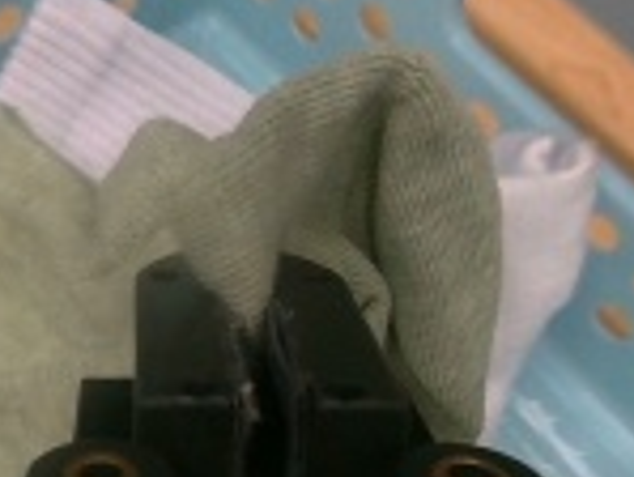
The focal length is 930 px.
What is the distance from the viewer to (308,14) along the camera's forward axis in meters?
0.209

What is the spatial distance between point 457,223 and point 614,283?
79mm

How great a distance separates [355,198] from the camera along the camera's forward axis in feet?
0.401

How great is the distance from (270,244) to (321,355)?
0.87 inches

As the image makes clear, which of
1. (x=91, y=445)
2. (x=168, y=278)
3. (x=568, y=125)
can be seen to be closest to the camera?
(x=91, y=445)

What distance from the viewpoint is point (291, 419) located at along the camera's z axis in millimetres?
80

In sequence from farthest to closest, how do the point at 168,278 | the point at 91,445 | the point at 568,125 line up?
the point at 568,125 > the point at 168,278 > the point at 91,445

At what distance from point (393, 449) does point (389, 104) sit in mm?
47

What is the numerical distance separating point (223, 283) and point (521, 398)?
0.119 meters

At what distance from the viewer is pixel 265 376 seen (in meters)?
0.091

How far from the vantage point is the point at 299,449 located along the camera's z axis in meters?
0.079

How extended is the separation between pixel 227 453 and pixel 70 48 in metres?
0.125

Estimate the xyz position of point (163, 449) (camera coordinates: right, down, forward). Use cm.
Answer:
(-1.3, 1.8, 7.8)

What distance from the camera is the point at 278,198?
0.108 m

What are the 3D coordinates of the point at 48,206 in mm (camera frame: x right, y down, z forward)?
(-47, -6, 157)

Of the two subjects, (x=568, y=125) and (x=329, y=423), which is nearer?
(x=329, y=423)

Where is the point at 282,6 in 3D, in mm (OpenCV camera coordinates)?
(-8, -52, 213)

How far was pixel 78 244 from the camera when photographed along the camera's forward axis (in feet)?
0.508

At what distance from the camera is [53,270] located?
0.156m

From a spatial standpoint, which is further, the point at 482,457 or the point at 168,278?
the point at 168,278

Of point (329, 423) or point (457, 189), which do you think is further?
point (457, 189)

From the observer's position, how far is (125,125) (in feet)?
0.623
